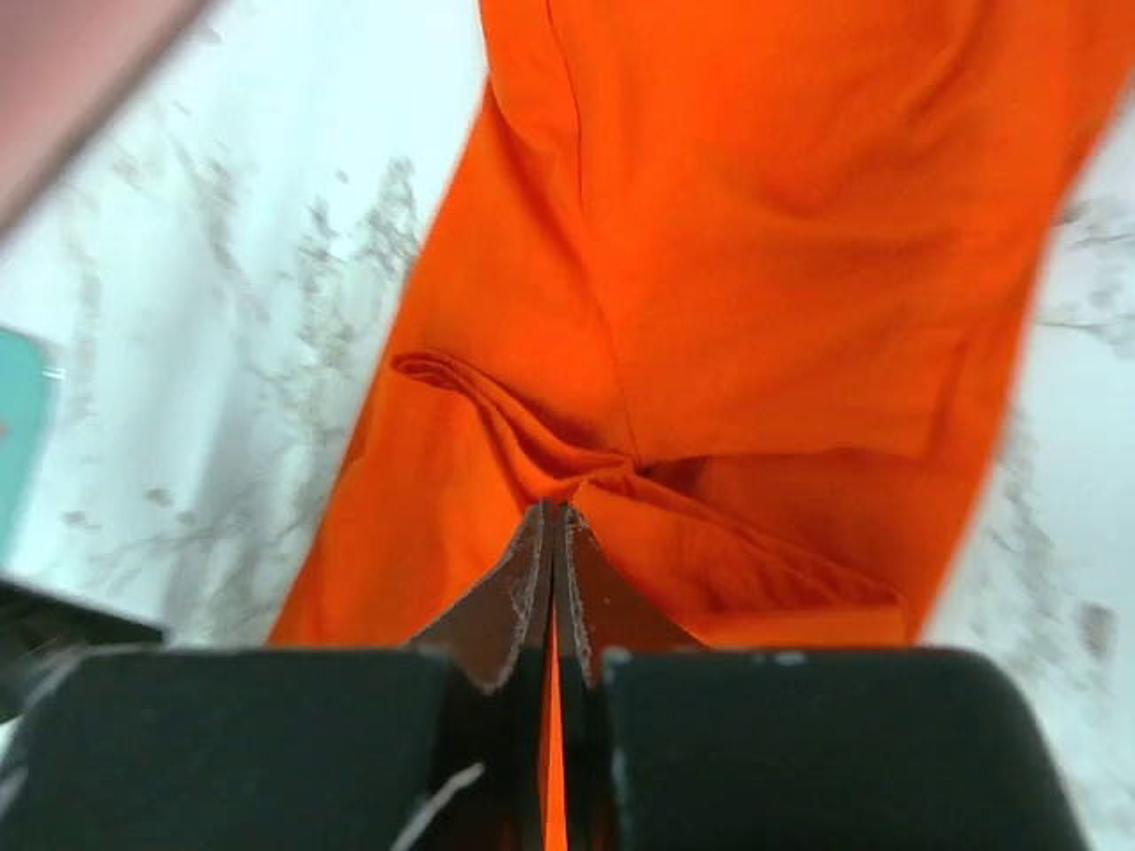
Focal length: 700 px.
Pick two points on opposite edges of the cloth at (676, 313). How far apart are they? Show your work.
Real size ≈ 19.7 cm
Edges: (433, 233), (1000, 421)
Apparent size = √((1000 - 433)² + (421 - 233)²) = 597 px
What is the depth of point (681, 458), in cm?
20.8
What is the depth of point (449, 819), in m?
0.039
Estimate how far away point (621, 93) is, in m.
0.216
